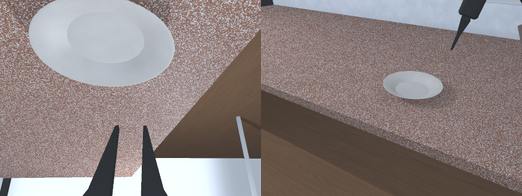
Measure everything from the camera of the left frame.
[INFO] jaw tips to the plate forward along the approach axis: 16 cm
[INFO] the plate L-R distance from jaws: Left 5 cm
